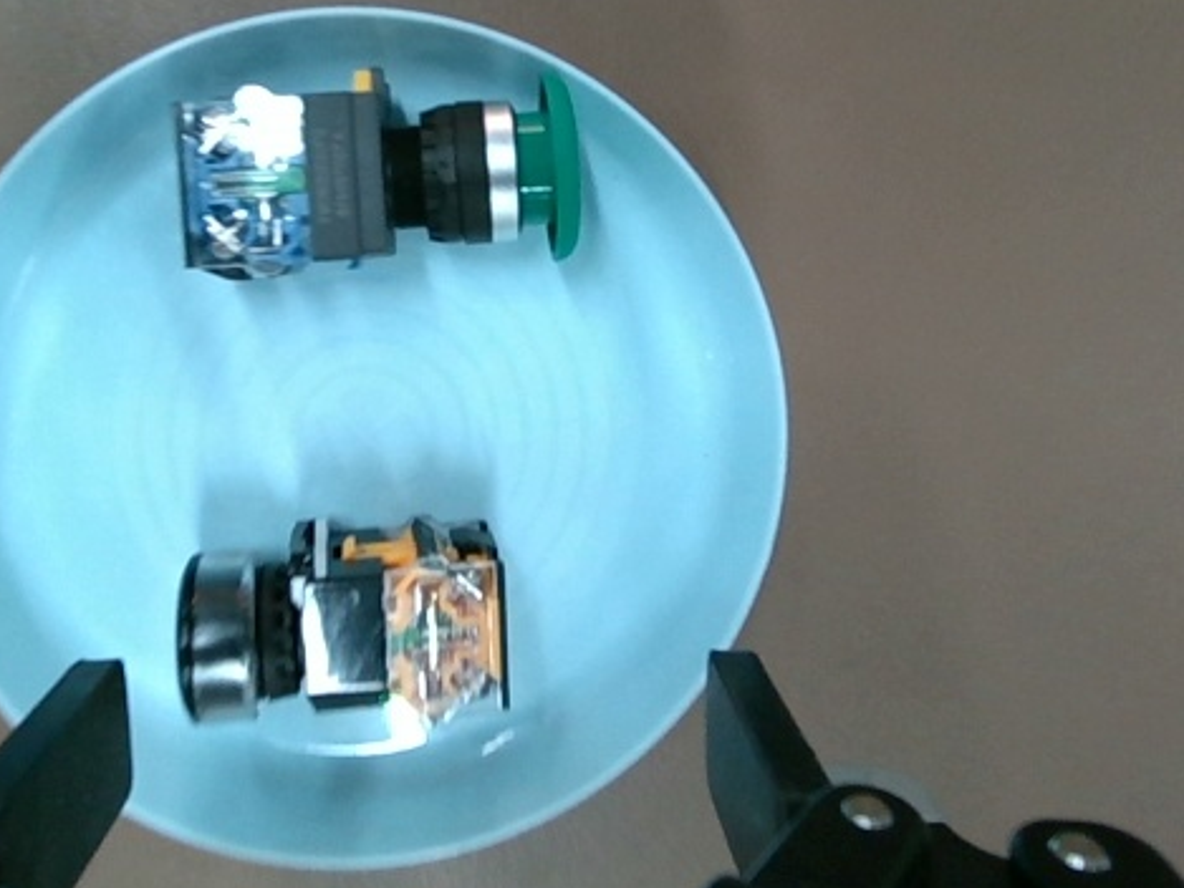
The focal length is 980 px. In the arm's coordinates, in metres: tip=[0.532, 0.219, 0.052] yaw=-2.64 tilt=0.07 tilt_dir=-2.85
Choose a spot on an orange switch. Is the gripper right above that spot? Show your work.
Orange switch: pixel (367, 616)
Where the gripper would land: (423, 595)
Offset right in the image ≈ -0.011 m
Offset up in the image ≈ -0.003 m
Image right, in the arm's axes = (cos(yaw), sin(yaw)) = (cos(-2.64), sin(-2.64)) = (-0.877, -0.481)
Image up, in the arm's axes = (-sin(yaw), cos(yaw)) = (0.481, -0.877)
Move = offset right × image right + offset up × image up = -0.011 × (-0.877, -0.481) + (-0.003) × (0.481, -0.877) = (0.008, 0.008) m
New position = tip + move = (0.532, 0.219) + (0.008, 0.008) = (0.540, 0.227) m
Length of the move = √(0.008² + 0.008²) = 0.011 m
Lined up (within 0.02 m)? 0.011 < 0.02, so yes
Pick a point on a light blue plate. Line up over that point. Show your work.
Light blue plate: pixel (87, 447)
Where the gripper would land: (423, 595)
Offset right in the image ≈ -0.073 m
Offset up in the image ≈ 0.027 m
Image right, in the arm's axes = (cos(yaw), sin(yaw)) = (cos(-2.64), sin(-2.64)) = (-0.877, -0.481)
Image up, in the arm's axes = (-sin(yaw), cos(yaw)) = (0.481, -0.877)
Move = offset right × image right + offset up × image up = -0.073 × (-0.877, -0.481) + 0.027 × (0.481, -0.877) = (0.077, 0.011) m
New position = tip + move = (0.532, 0.219) + (0.077, 0.011) = (0.609, 0.230) m
Length of the move = √(0.077² + 0.011²) = 0.078 m
Lined up to begin with (within 0.02 m)? 0.078 ≥ 0.02, so no
